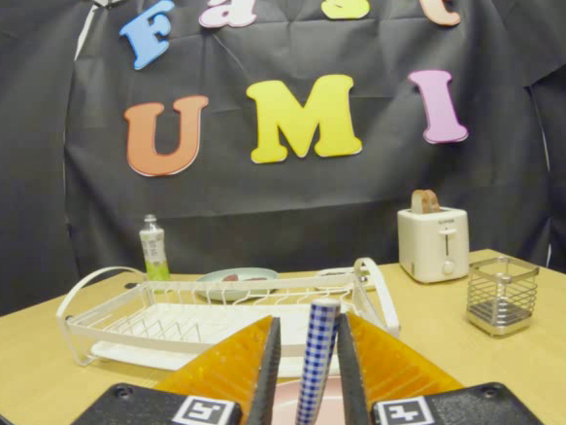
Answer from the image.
- How much distance separates the camera from the spot at pixel (267, 144) (centimetres)? Reply in plain English.
- The depth is 96 centimetres.
- Does the camera see the spot at pixel (209, 64) from a shorter distance than the spot at pixel (223, 416)? True or false?
- False.
- whats closer to the camera the spot at pixel (337, 141) or the spot at pixel (540, 347)
Reply in plain English.
- Looks like the spot at pixel (540, 347).
- I need to know: is the spot at pixel (129, 147) over 200 centimetres from the camera? True or false?
- False.
